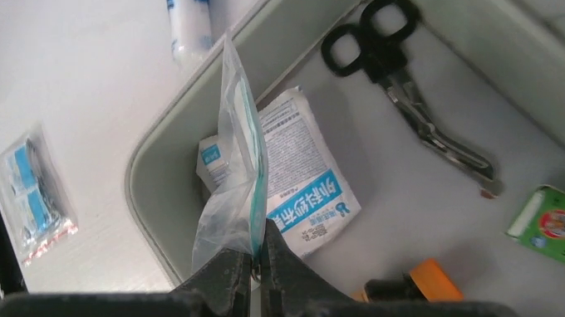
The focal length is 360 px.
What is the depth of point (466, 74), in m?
0.22
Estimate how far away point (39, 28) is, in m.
0.38
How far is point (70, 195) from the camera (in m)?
0.36
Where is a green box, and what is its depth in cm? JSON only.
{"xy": [559, 226], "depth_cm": 18.4}
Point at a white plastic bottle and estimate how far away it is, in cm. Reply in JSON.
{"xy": [192, 52], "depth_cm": 27.8}
